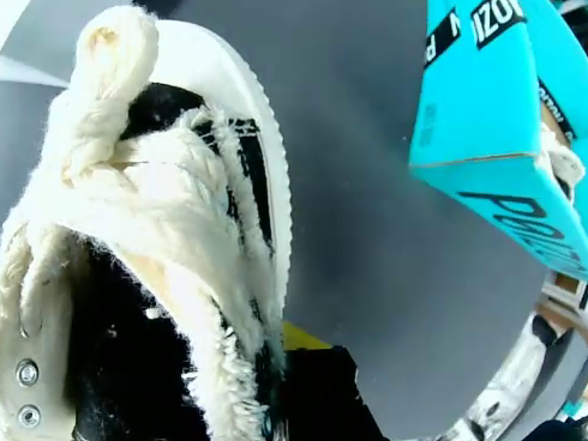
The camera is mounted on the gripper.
| estimated depth of pixel (291,22) | 21cm. |
| camera depth of pixel (473,349) | 28cm. |
| depth reading for pixel (427,124) | 21cm. |
